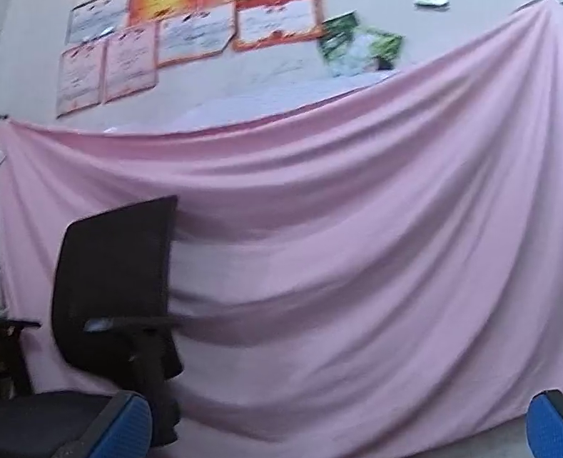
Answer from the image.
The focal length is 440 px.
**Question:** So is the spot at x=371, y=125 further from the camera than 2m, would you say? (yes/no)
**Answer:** No

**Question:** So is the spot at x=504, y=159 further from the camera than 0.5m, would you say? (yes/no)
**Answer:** Yes

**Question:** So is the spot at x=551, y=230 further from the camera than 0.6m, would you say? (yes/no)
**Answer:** Yes

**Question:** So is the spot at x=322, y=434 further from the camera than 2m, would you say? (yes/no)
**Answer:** No

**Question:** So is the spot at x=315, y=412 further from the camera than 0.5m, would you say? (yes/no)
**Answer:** Yes

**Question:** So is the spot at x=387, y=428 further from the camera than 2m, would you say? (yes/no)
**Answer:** No

